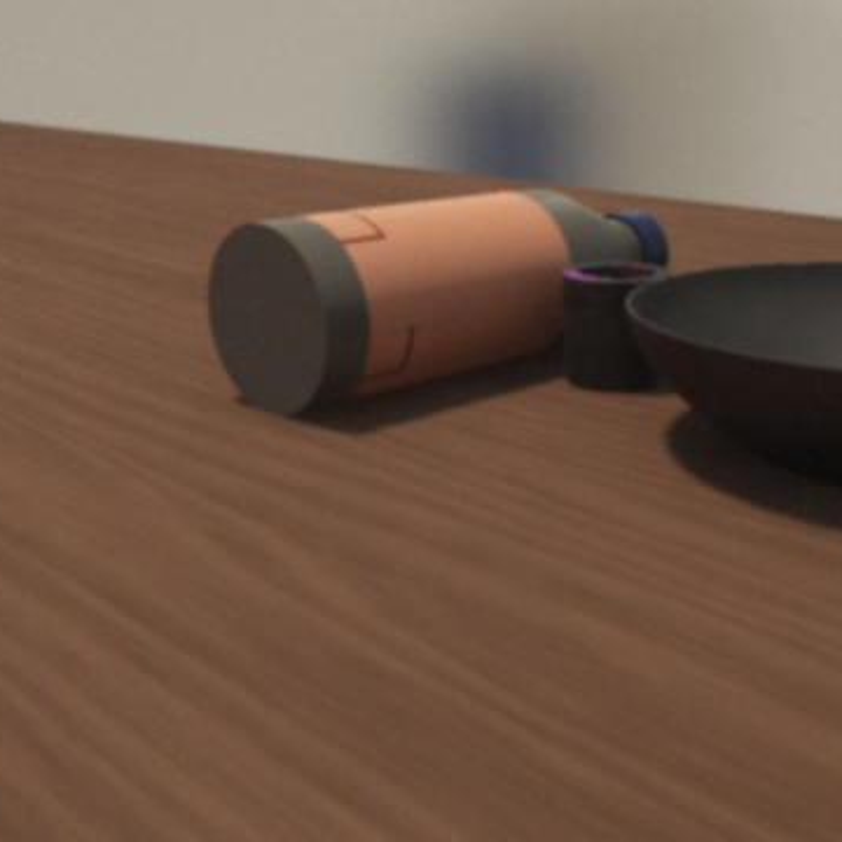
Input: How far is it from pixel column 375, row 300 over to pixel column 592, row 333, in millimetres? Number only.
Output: 69
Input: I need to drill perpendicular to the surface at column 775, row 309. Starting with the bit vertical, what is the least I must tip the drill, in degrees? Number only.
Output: 54
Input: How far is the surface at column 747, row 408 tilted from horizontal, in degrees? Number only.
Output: 53
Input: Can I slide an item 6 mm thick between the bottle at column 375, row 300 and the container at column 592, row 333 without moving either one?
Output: No.
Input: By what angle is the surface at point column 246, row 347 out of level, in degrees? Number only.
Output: 90
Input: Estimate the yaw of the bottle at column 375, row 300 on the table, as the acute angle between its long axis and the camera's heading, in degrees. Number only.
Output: 47
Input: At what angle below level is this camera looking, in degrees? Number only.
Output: 16
